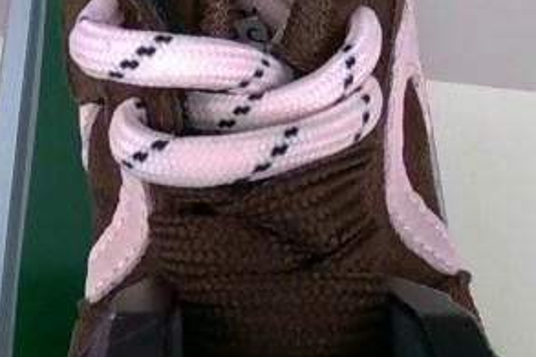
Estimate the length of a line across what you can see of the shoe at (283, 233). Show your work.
Real size ≈ 5.0 cm
Edge pixels: (96, 240), (445, 228)
Size in pixels = √((445 - 96)² + (240 - 228)²) = 349 px
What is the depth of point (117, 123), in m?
0.086
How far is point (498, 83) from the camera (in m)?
0.237
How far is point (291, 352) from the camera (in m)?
0.090
